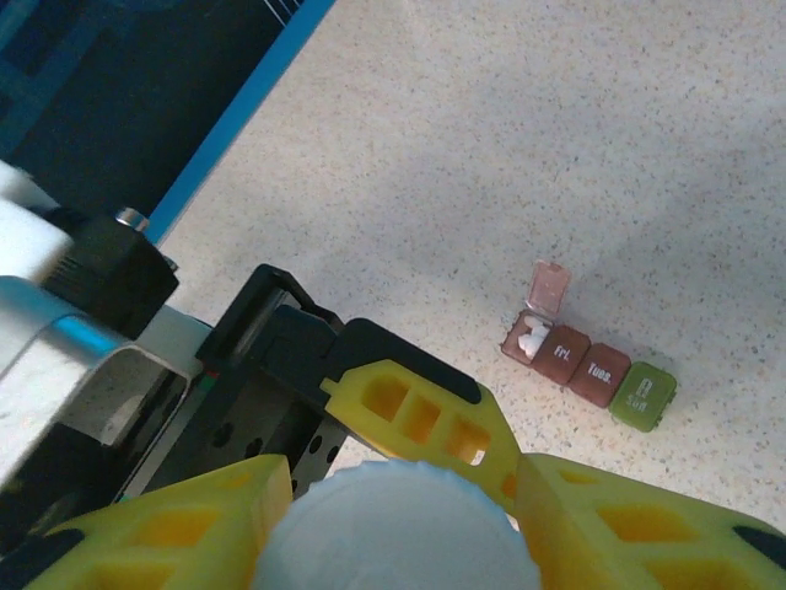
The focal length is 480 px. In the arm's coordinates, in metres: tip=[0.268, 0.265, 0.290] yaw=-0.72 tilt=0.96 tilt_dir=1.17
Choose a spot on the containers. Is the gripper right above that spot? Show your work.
Containers: at (590, 363)
Going straight down, the gripper lands at: (401, 478)
Error right in the picture ≈ 0.027 m
Error up in the picture ≈ 0.090 m
Picture right, in the arm's axes = (cos(yaw), sin(yaw)) = (cos(-0.72), sin(-0.72)) = (0.752, -0.659)
Picture up, in the arm's axes = (-sin(yaw), cos(yaw)) = (0.659, 0.752)
Move = error right × picture right + error up × picture up = 0.027 × (0.752, -0.659) + 0.090 × (0.659, 0.752) = (0.080, 0.050) m
New position = tip + move = (0.268, 0.265) + (0.080, 0.050) = (0.348, 0.315) m
Length of the move = √(0.080² + 0.050²) = 0.094 m
Lined up (within 0.02 m)? 0.094 ≥ 0.02, so no
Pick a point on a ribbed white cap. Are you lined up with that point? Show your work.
Ribbed white cap: at (399, 529)
Going straight down, the gripper lands at: (401, 478)
Error right in the picture ≈ 0.011 m
Error up in the picture ≈ -0.009 m
Picture right, in the arm's axes = (cos(yaw), sin(yaw)) = (cos(-0.72), sin(-0.72)) = (0.752, -0.659)
Picture up, in the arm's axes = (-sin(yaw), cos(yaw)) = (0.659, 0.752)
Move = error right × picture right + error up × picture up = 0.011 × (0.752, -0.659) + (-0.009) × (0.659, 0.752) = (0.002, -0.014) m
New position = tip + move = (0.268, 0.265) + (0.002, -0.014) = (0.270, 0.251) m
Length of the move = √(0.002² + (-0.014)²) = 0.014 m
Lined up (within 0.02 m)? 0.014 < 0.02, so yes
